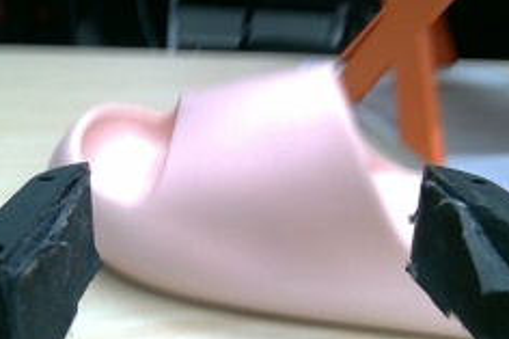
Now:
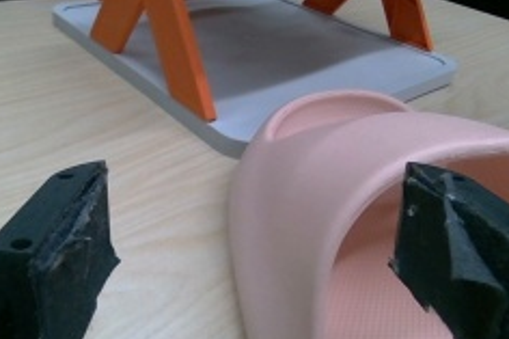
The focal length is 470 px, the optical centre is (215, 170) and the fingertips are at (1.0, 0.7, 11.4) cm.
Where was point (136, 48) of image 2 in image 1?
[373, 101]
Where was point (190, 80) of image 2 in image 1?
[425, 131]
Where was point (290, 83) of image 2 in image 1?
out of view
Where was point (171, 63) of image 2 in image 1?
[408, 115]
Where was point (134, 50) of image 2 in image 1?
[371, 103]
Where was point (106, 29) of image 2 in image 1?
[350, 81]
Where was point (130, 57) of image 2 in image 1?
[366, 108]
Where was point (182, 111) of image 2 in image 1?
[412, 155]
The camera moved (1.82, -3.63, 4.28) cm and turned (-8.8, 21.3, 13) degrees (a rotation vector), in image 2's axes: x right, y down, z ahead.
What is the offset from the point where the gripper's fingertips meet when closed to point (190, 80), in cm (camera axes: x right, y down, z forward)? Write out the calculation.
In image 1: (425, 131)
Lens distortion: small
With the camera's turn undone = (425, 131) rotated by (8.8, -21.3, -13) degrees = (221, 38)
Parallax in y = 38 - 80 = -42 px
Pixels from centre = 38 - 170 = -132 px
Depth = (focal length × move down - pixels from centre × move ahead) / parallax = (470 × (-3.63) - (-132) × 4.28) / (-42) = (-1706.1 - (-564.96)) / (-42) = -1141.14 / (-42) = 27.2 cm
Right of the camera = (x - centre x) × depth / focal length = (190 - 215) × 27.2 / 470 = -1.4 cm
Down from the camera = (y - centre y) × depth / focal length = (80 - 170) × 27.2 / 470 = -5.2 cm
From the fingertips = (right, down, depth) - fingertips = (-1.4, -5.2, 27.2) - (1.0, 0.7, 11.4) = (-2.4, -5.9, 15.8) cm
Would the fingertips close on that exact spot? no
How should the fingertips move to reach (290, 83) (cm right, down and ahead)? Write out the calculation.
In image 1: out of view, so can't triangulate
Estimated depth ≈ 32.3 cm
Right of the camera = (x - centre x) × depth / focal length = (290 - 215) × 32.3 / 470 = 5.2 cm
Down from the camera = (y - centre y) × depth / focal length = (83 - 170) × 32.3 / 470 = -6.0 cm
From the fingertips = (right, down, depth) - fingertips = (5.2, -6.0, 32.3) - (1.0, 0.7, 11.4) = (4.2, -6.7, 20.9) cm
Would the fingertips close on that exact spot? no
